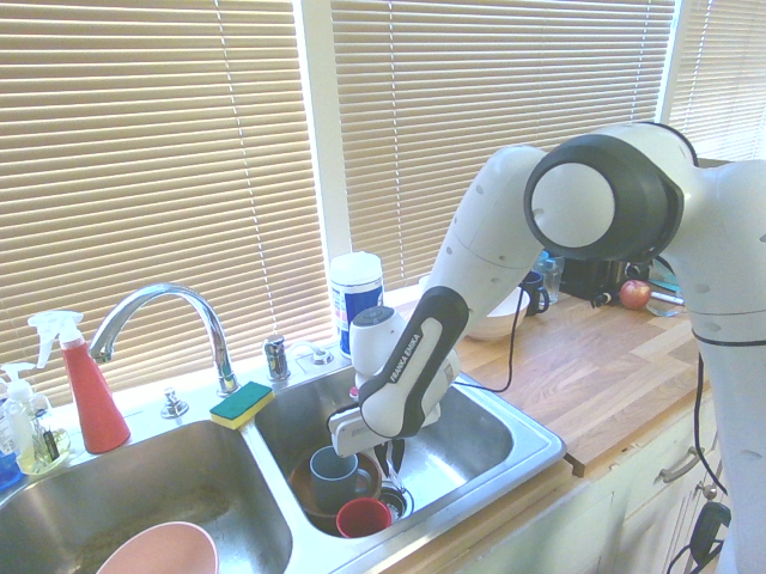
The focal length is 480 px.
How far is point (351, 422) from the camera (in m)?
0.79
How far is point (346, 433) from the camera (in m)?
0.79
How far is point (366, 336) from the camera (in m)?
0.72
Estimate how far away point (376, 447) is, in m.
0.84
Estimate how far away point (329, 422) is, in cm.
79.1
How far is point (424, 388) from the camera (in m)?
0.60
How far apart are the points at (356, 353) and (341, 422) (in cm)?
13.3
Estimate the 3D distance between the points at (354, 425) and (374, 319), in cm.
19.7
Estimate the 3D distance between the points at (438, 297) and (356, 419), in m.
0.34
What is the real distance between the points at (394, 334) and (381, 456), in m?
0.27
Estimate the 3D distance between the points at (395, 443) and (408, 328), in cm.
35.8
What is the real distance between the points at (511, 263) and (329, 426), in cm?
43.4
